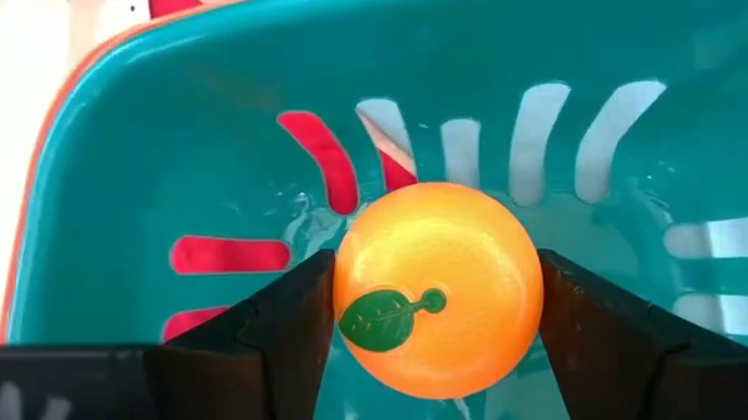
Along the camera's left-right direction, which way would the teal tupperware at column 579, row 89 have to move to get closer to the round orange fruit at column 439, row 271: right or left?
left
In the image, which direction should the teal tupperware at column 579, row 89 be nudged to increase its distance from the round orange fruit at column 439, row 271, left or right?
right
